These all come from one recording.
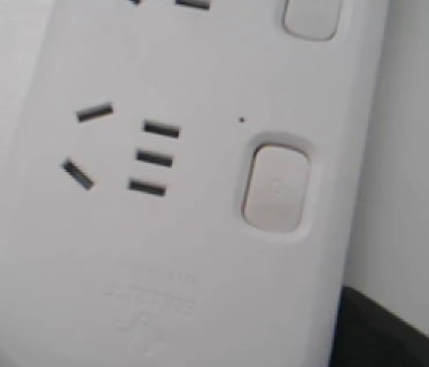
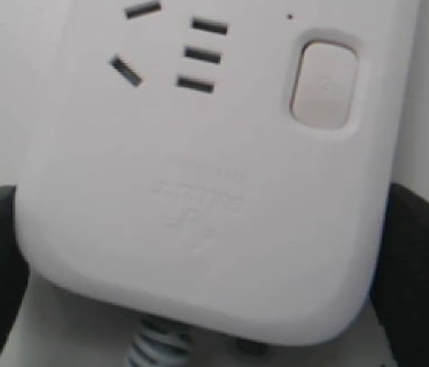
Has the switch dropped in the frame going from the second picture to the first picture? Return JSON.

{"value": "yes"}

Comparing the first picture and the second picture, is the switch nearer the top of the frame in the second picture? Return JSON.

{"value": "yes"}

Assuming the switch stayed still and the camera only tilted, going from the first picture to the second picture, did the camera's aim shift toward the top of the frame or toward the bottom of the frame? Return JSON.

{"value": "toward the bottom of the frame"}

